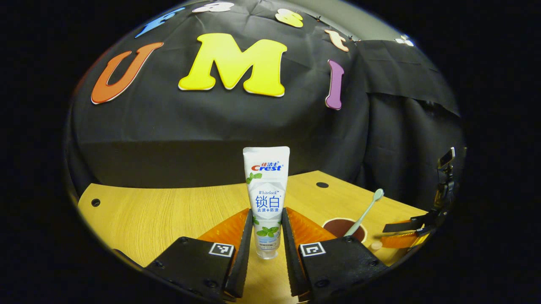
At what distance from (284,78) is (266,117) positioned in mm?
182

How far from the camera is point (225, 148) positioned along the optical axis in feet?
1.288

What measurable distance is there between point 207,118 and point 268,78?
9.76 inches

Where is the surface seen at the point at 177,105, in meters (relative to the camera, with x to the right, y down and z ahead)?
(-0.251, -0.153, 0.286)

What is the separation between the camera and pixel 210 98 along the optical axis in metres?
0.331

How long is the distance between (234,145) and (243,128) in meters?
0.066

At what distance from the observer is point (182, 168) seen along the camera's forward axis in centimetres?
34.0

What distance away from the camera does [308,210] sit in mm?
330

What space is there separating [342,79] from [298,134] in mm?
441

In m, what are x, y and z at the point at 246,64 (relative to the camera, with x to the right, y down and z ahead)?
(-0.071, -0.329, 0.339)

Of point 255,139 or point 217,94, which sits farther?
point 255,139

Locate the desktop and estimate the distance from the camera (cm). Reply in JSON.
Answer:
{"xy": [169, 211], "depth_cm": 23.8}

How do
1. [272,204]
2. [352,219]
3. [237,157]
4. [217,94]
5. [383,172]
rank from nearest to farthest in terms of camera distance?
[272,204] → [352,219] → [217,94] → [237,157] → [383,172]

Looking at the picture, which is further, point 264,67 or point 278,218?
point 264,67

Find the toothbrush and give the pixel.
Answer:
(367, 209)

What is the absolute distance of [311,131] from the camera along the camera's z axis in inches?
20.86

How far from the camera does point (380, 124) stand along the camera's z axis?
597 millimetres

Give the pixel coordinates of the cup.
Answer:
(344, 228)

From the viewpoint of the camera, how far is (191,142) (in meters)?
0.332

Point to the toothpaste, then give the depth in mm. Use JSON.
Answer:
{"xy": [266, 198], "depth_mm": 115}

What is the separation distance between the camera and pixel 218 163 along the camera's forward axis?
397mm
